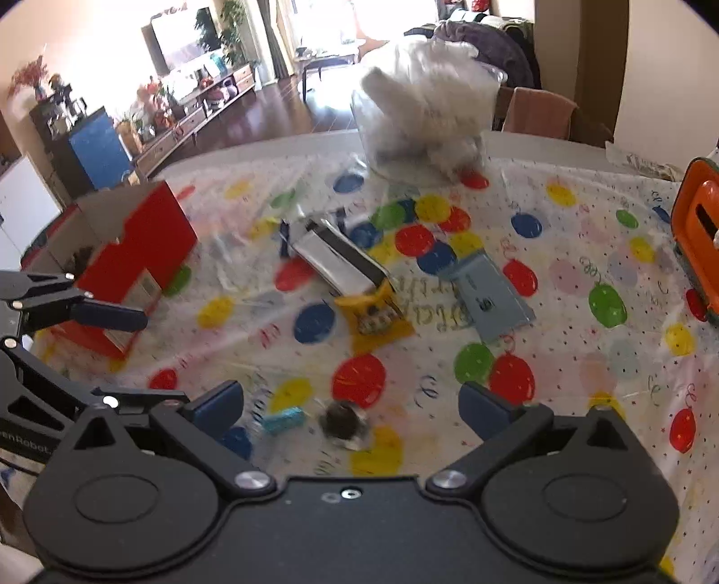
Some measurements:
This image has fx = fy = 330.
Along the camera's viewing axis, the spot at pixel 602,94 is 4.3 ft out.
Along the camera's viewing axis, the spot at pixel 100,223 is 1.5 ft out.
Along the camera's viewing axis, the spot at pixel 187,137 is 8.4 ft out.
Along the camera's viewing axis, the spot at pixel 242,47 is 10.9 ft out.
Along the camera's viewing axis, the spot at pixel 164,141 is 7.5 ft out.
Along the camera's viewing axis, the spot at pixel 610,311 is 0.9 ft out.
